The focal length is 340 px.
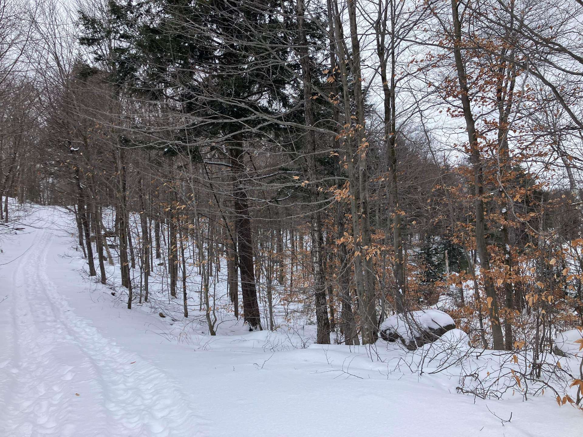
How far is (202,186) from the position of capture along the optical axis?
30.6ft

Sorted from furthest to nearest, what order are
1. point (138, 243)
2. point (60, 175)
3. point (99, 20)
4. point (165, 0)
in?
point (60, 175)
point (138, 243)
point (99, 20)
point (165, 0)

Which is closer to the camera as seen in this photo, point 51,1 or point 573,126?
point 573,126

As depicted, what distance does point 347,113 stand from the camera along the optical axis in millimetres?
6598

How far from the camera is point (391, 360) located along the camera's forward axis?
17.8ft

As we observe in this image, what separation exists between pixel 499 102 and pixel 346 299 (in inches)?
218

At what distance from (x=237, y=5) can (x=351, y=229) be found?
601cm

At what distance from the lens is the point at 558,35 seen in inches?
243

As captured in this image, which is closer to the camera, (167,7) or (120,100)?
(167,7)

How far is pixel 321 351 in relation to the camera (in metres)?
5.90

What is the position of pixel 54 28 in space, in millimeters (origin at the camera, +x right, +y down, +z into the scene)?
(-9151, -7312, 13227)

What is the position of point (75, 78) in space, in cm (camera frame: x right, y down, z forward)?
(-765, -497, 1215)

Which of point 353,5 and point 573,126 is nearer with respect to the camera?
point 573,126

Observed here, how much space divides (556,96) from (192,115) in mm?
7264

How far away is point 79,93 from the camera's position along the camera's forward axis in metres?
12.8

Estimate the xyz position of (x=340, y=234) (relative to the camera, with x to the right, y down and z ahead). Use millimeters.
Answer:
(1226, 401, 8625)

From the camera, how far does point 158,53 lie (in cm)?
802

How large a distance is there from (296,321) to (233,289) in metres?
3.04

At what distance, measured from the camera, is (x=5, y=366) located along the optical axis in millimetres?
5660

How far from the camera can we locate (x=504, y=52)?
7191 mm

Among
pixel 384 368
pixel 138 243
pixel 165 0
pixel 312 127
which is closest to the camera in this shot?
pixel 384 368

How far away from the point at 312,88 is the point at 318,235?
3294 mm

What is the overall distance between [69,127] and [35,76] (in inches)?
88.3
